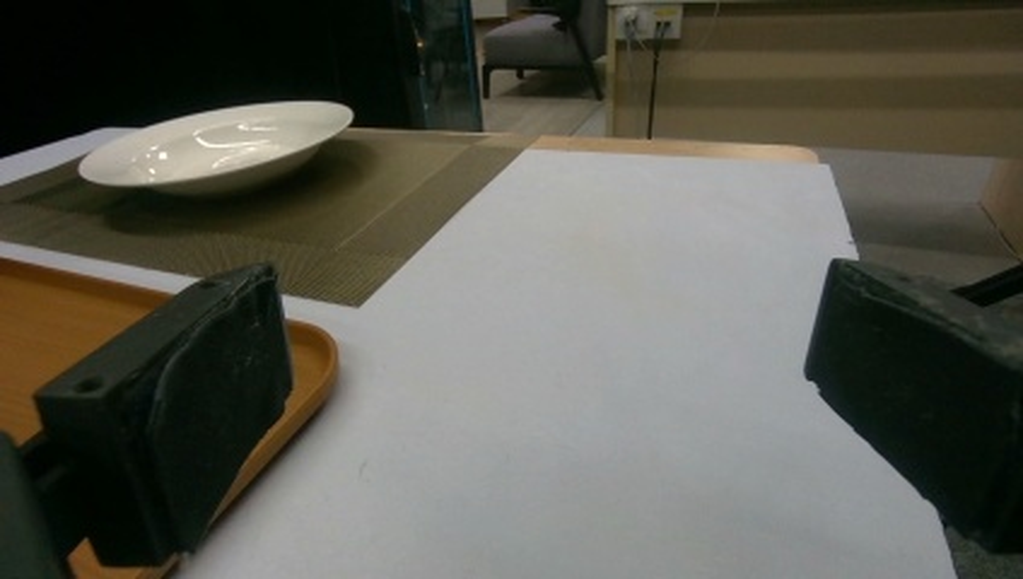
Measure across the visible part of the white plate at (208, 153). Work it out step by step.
Real size ~ 19.1 cm
Edges: (89, 179), (346, 127)
Size in pixels = sqrt((346 - 89)**2 + (179 - 127)**2) = 262 px
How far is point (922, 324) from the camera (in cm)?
6.1
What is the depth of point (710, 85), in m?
1.404
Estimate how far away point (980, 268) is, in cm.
145.4
